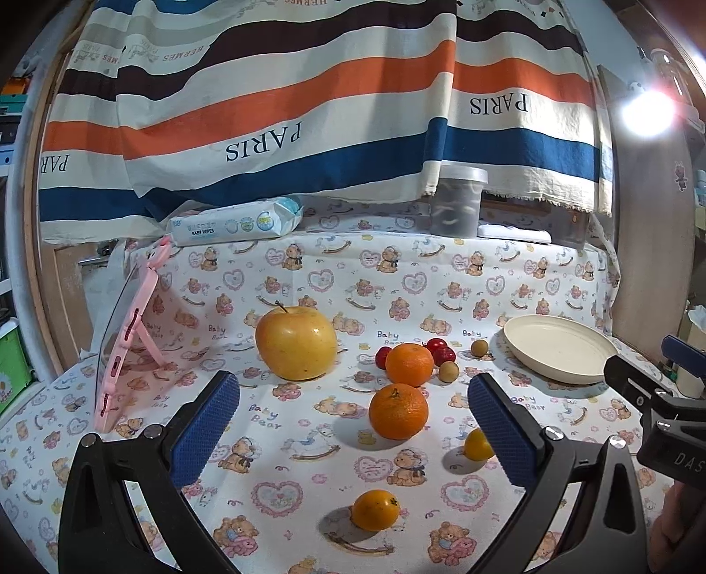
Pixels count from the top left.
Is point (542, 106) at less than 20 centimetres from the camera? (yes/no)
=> no
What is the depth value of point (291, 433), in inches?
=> 8.2
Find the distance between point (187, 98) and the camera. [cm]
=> 27.6
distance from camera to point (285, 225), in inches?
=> 14.4
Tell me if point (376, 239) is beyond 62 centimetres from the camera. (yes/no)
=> no
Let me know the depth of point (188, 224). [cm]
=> 34.3
